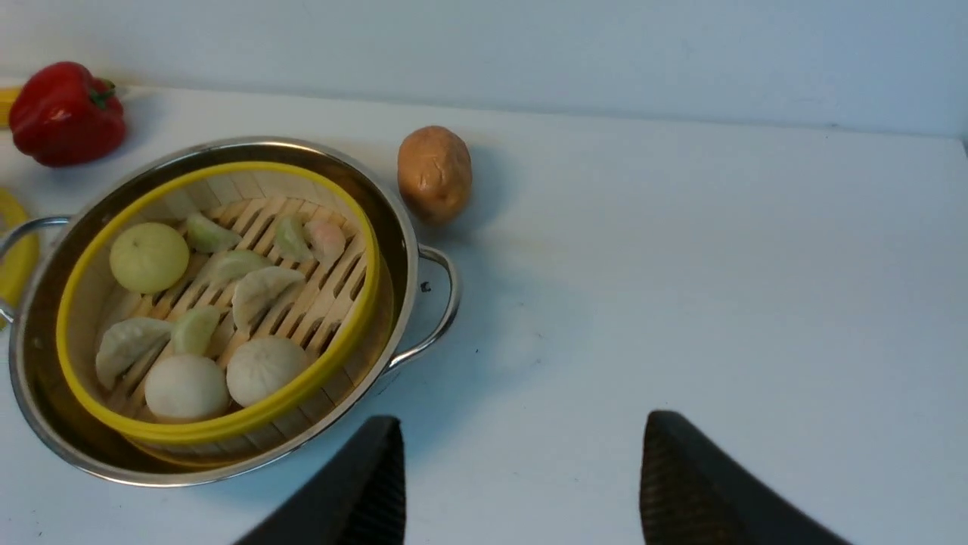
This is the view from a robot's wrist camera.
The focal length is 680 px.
<question>If an object sitting exactly at the photo's centre swapped places with the pot at (88,445), which way would that object move, left or right?</question>
<answer>left</answer>
<question>Swinging the camera to the left, is the pot at (88,445) lost from view earlier or later than the middle of the current shot?</question>
<answer>later</answer>
